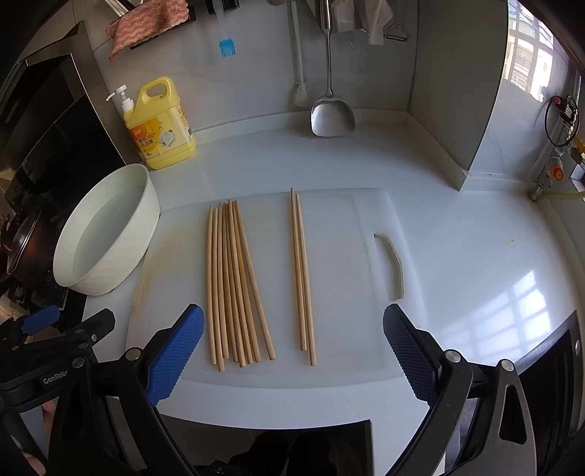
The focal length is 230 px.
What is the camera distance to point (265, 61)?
359mm

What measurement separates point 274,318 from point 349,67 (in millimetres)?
526

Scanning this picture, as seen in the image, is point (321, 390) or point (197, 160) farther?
point (197, 160)

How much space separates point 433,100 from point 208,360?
0.63 metres

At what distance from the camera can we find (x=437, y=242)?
287mm

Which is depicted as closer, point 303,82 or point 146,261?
point 146,261

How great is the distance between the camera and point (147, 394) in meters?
0.05

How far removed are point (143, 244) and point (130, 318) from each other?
0.12 m

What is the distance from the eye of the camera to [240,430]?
0.604ft

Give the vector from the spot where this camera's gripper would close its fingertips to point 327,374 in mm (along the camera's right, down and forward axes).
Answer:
(34, 92, 77)

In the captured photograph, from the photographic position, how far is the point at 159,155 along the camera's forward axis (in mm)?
432

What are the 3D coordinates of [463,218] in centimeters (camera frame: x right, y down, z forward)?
(29.4, -5.4, 30.6)

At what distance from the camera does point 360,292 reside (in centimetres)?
25.1

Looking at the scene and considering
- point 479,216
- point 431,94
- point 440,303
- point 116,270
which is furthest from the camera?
point 431,94

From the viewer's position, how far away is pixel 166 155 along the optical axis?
1.437ft

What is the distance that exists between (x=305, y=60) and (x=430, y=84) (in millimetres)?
284

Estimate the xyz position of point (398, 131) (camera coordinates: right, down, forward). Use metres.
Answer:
(0.261, -0.296, 0.461)

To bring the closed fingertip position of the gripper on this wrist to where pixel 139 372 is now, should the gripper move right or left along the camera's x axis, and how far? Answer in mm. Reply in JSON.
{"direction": "left", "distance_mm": 56}

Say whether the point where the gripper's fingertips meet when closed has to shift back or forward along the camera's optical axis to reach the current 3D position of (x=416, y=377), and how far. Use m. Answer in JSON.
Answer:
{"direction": "back", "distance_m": 0.061}

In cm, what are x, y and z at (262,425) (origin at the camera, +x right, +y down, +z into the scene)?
(-3.3, 18.8, 18.6)

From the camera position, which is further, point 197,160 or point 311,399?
point 197,160

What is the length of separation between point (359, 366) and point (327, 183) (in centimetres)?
28.3

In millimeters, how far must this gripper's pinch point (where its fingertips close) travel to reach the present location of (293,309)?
123

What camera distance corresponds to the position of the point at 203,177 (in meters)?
0.42

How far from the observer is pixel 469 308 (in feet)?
0.75

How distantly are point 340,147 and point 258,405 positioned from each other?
463 mm

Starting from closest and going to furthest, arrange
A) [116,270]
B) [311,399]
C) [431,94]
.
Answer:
[311,399]
[116,270]
[431,94]
